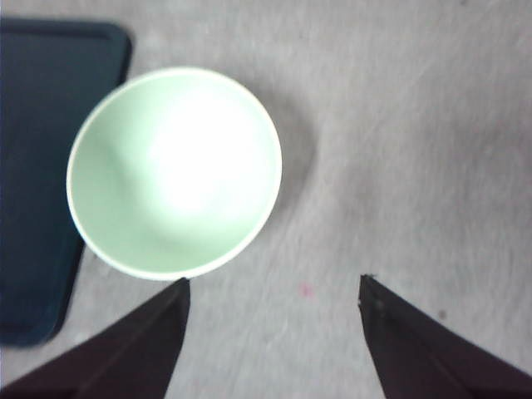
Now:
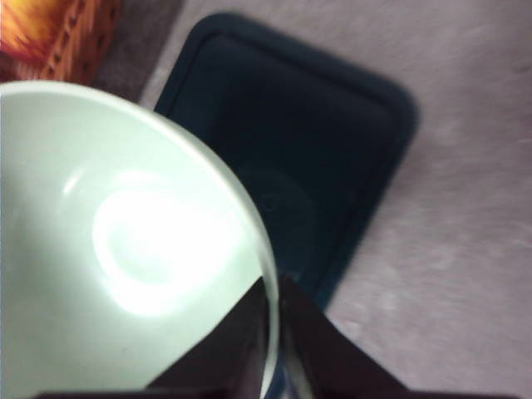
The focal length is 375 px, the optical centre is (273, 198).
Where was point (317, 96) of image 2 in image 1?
[66, 45]
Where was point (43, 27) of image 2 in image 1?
out of view
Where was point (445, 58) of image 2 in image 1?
out of view
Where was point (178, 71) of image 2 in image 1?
out of view
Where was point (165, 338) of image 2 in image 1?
out of view
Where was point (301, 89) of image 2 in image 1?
[54, 44]
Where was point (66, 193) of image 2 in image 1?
out of view
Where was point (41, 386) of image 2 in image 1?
out of view
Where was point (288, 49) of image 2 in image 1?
[39, 23]
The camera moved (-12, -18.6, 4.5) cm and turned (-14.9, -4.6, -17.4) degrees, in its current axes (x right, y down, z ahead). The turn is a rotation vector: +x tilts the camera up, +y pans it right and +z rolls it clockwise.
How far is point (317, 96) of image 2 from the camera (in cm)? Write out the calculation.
Same point in image 1: (66, 45)
Lens distortion: small
Corrected for the turn = (66, 45) rotated by (14.9, 4.6, 17.4) degrees = (148, -138)
Parallax in y = -138 - 96 = -234 px
Pixels from centre = -138 - 198 = -336 px
Depth = (focal length * move down - pixels from centre * move ahead) / parallax = (375 * (-18.6) - (-336) * 4.5) / (-234) = (-6975 - (-1512)) / (-234) = -5463 / (-234) = 23.3 cm
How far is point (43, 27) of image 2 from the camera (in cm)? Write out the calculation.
Same point in image 1: out of view, so can't triangulate
Estimated depth: about 21.2 cm
